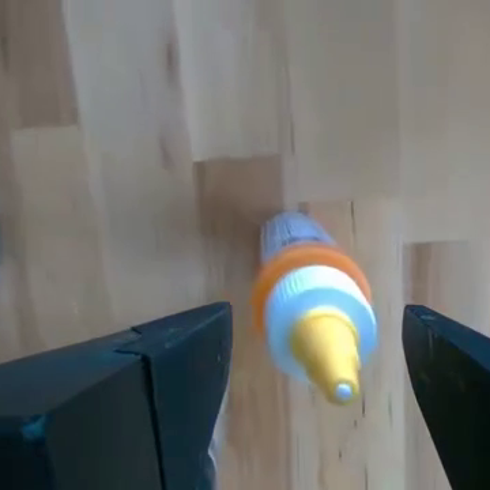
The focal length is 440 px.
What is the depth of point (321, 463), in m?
0.223
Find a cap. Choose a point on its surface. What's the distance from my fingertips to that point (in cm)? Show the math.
Where the fingertips would meet: pixel (324, 321), depth ≈ 10.9 cm
Cap: pixel (323, 340), depth ≈ 9.6 cm
Ahead = object depth - fingertip depth = 9.6 - 10.9 = -1.3 cm
Right of the fingertips ≈ -0.1 cm
Down from the fingertips ≈ 0.2 cm
Total distance = √(ahead² + right² + down²) = √((-1.3)² + (-0.1)² + 0.2²) = 1.3 cm
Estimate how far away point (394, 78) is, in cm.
18.7
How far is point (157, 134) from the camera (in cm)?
18.5
